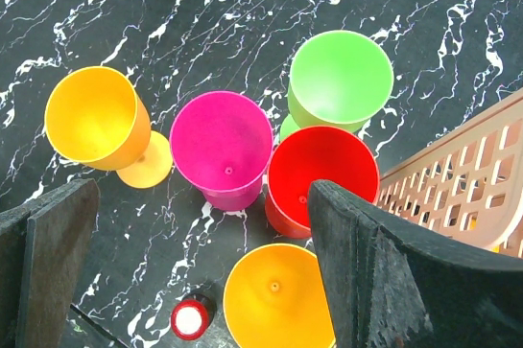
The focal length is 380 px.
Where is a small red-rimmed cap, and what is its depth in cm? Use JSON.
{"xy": [190, 320], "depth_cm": 34.6}
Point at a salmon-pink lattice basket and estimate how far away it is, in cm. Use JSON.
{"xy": [461, 189], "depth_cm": 23.6}
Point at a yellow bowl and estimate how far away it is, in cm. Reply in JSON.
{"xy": [274, 304], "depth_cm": 35.9}
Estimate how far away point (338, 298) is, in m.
0.12
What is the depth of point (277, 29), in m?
0.51
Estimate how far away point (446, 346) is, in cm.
6.8
